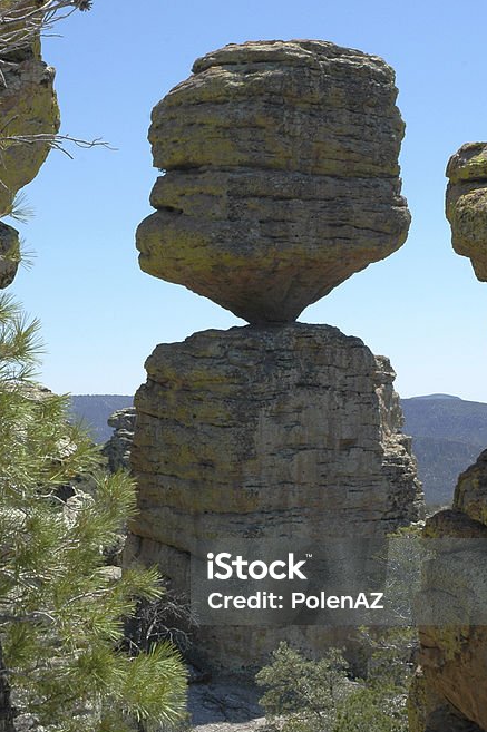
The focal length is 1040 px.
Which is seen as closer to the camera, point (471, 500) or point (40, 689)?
point (40, 689)

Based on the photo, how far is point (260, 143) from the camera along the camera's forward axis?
19652 mm

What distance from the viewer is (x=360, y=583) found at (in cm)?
2027

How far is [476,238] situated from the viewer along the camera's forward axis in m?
9.23

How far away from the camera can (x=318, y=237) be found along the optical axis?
65.3 feet

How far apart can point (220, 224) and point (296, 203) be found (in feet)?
5.04

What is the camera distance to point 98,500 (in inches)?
221

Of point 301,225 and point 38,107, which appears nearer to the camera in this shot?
point 38,107

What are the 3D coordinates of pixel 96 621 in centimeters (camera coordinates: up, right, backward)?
(-130, -75, -526)

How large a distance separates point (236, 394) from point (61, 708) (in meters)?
13.7

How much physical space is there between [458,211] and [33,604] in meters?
5.66

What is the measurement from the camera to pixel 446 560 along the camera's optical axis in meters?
9.18

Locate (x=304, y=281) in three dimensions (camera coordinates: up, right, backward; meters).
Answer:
(1.68, 1.22, -20.68)

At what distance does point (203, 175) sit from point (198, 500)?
6.13 meters

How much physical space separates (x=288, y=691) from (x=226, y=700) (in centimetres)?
144

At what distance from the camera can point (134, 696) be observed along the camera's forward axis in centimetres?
539

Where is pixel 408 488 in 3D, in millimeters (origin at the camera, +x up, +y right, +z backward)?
(-2735, 3681, -23041)

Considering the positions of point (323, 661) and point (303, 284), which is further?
point (303, 284)

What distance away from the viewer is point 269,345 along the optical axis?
65.1ft

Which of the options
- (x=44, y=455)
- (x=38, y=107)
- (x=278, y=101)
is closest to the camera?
(x=44, y=455)

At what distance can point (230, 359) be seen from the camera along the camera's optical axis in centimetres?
1946

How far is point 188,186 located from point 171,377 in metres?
3.63

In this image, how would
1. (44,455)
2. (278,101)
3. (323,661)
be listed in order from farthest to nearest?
(278,101)
(323,661)
(44,455)
